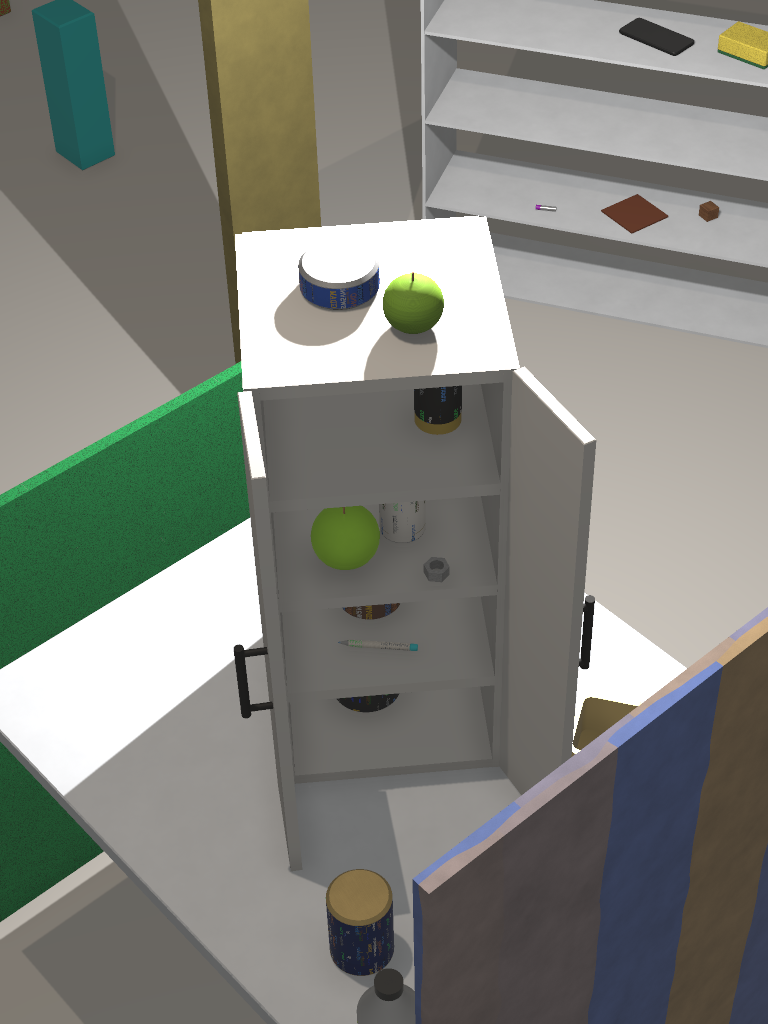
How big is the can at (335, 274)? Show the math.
Physical span ≈ 8.3 cm
Edge pixels: (299, 274), (379, 274)
Span in pixels = 379 - 299 = 80 px
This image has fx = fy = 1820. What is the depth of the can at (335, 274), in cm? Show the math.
Distance = focal length · physical span / span in pixels = 1820 · 8.3 / 80 = 188.8 cm
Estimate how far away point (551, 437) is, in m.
1.799
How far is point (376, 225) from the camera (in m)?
2.007
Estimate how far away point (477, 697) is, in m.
2.331
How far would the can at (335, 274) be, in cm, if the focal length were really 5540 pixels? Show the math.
Distance = focal length · physical span / span in pixels = 5540 · 8.3 / 80 = 574.8 cm
